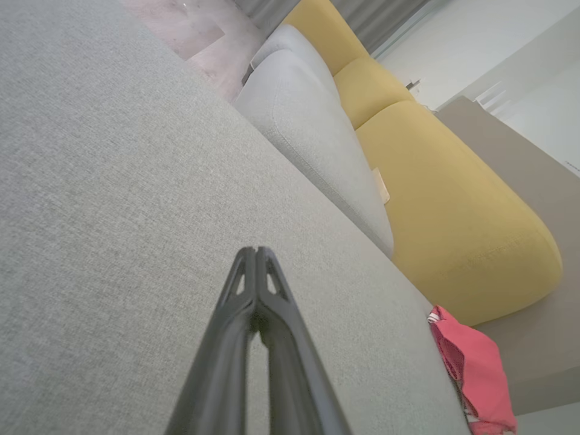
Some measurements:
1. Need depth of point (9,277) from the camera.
11.4 centimeters
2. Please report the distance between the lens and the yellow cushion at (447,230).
88.5 centimeters
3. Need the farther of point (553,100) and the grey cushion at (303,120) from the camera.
point (553,100)
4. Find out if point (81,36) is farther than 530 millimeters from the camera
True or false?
false
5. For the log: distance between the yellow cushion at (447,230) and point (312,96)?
60.1 centimeters
